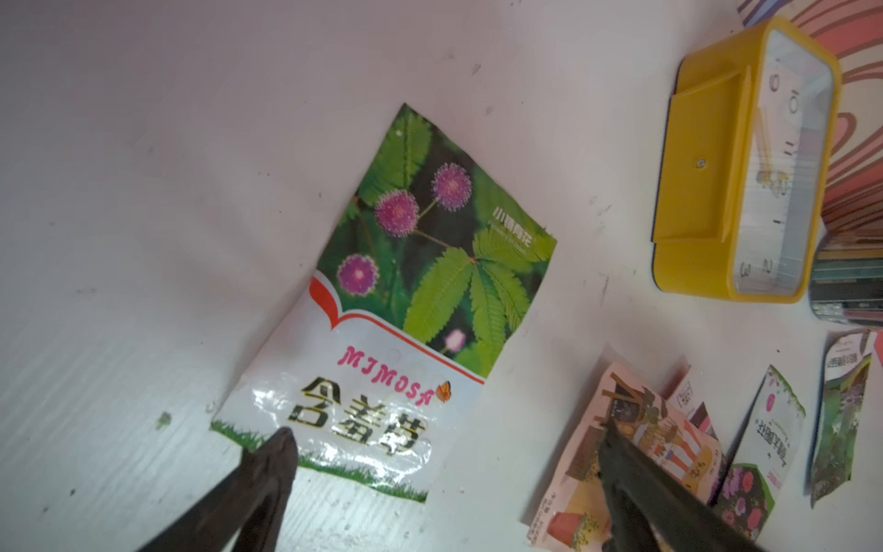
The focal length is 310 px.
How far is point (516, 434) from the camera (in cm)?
17.7
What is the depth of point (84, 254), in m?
0.10
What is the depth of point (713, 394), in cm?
25.0
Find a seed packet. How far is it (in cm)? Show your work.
Location: (369, 370)
Edge pixels: (315, 270), (488, 374)
Size in pixels = sqrt((488 - 315)^2 + (374 - 270)^2) = 202 px
True size ≈ 10.0 cm
Distance = focal length * true size / size in pixels = 310 * 10.0 / 202 = 15.3 cm
